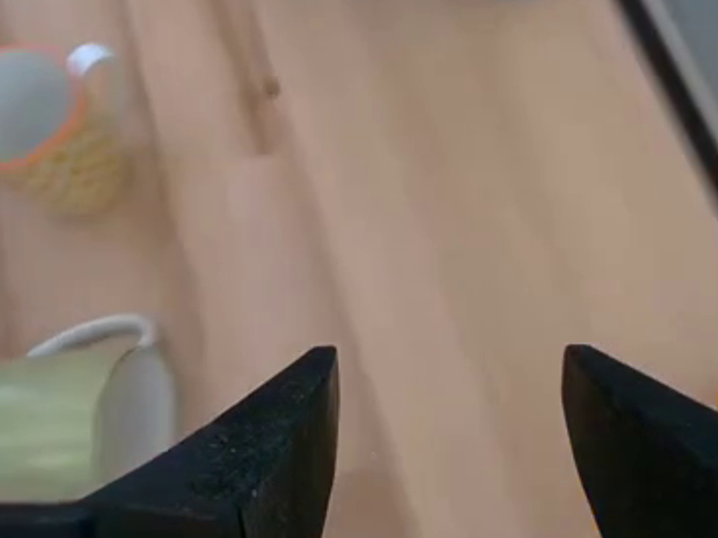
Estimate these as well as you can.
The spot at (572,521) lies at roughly 27.7 cm from the camera.
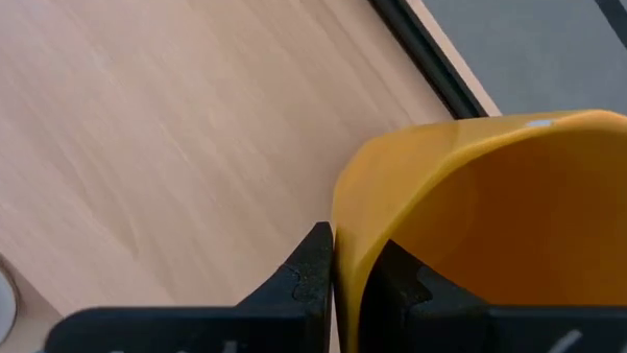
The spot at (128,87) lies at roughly 16.7 cm from the camera.
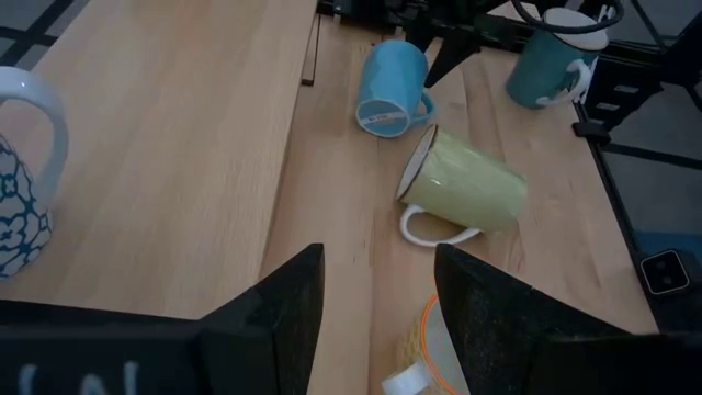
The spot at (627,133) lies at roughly 207.1 cm from the camera.
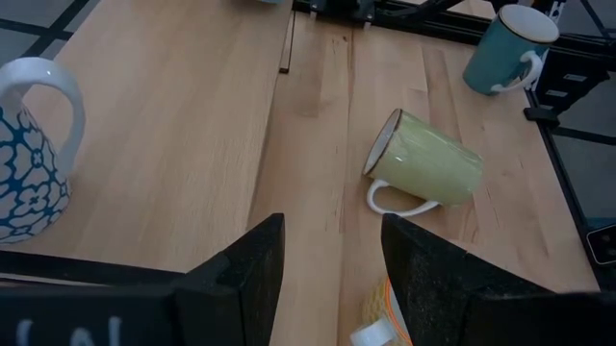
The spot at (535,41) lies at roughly 45.7 cm from the camera.
